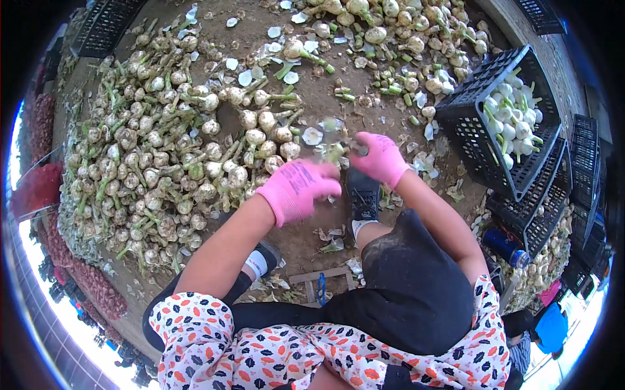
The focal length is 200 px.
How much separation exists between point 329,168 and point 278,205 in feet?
0.301

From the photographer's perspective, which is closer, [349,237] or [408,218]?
[408,218]

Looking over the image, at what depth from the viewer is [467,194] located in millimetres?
539

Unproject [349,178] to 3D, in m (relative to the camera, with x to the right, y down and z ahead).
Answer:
(0.099, -0.064, 0.537)

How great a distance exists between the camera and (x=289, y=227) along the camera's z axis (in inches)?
24.91

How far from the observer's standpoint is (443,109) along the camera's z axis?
40.6 cm

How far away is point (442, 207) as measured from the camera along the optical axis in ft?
0.980

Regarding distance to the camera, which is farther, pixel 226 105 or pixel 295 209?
pixel 226 105

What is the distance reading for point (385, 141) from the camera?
339mm

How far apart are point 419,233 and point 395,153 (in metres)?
0.164

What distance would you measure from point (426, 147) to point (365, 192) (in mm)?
245

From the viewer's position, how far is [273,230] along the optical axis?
0.638 meters

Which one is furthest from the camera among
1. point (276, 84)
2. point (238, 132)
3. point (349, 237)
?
point (349, 237)

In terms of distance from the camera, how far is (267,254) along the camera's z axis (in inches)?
23.49

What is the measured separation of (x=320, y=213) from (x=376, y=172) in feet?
0.933

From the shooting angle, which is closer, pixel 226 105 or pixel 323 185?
pixel 323 185

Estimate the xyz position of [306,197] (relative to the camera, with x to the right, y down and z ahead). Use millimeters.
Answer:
(-9, -7, 284)

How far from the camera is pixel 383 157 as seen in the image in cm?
33.3

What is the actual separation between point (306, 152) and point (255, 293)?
615mm

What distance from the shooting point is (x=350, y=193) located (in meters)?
0.524

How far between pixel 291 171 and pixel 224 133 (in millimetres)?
367

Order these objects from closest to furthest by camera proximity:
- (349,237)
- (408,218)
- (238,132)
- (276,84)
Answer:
(408,218) < (276,84) < (238,132) < (349,237)

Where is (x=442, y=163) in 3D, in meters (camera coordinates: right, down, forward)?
(0.403, -0.121, 0.524)
